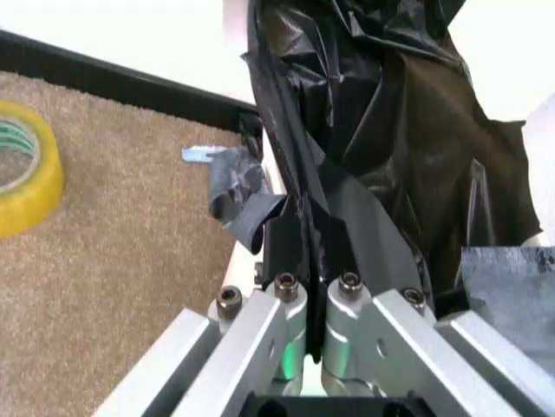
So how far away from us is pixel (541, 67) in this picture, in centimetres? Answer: 50 cm
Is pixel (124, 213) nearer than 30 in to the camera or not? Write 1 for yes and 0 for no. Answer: 1
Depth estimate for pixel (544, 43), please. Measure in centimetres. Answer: 47 cm
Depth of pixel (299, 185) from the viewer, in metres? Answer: 0.13 m
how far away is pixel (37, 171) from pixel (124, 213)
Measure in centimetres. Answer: 10 cm
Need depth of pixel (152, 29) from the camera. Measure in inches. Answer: 15 in
